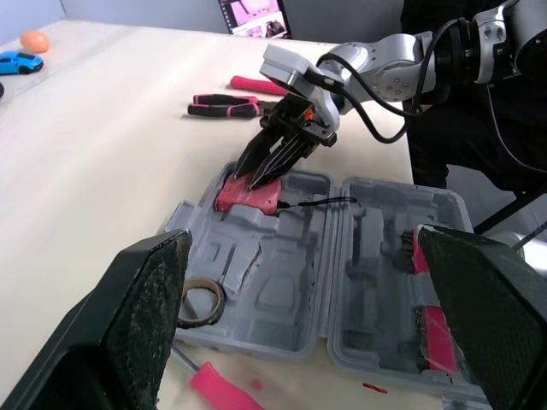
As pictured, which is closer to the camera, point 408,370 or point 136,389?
point 136,389

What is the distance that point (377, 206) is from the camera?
0.331 meters

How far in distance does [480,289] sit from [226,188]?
0.885ft

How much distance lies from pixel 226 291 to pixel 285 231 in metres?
0.078

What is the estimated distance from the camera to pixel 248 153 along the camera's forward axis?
32.7 cm

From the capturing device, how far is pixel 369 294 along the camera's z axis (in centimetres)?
25.8

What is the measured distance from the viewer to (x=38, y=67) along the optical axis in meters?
0.544

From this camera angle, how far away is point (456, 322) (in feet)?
0.272

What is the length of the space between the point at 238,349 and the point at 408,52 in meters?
0.286

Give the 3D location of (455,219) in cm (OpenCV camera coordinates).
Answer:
(16.7, 1.1, 31.3)

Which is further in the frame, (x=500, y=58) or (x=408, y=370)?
(x=500, y=58)

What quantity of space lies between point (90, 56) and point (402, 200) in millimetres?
598

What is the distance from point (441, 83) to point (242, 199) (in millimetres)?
217

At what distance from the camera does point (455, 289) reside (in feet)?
0.273

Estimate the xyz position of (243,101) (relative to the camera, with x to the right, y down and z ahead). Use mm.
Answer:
(-44, -144, 458)

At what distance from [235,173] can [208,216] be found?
0.053 meters

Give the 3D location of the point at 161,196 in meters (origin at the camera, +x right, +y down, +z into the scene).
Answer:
(-0.114, -0.010, 0.338)

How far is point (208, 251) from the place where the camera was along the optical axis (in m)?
0.276

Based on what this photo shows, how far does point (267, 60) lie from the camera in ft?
0.901

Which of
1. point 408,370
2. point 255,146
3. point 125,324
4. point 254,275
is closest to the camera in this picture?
point 125,324

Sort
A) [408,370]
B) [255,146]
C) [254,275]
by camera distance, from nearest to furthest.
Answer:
[408,370] < [254,275] < [255,146]

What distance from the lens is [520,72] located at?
0.289 m

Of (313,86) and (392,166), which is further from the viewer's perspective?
(392,166)
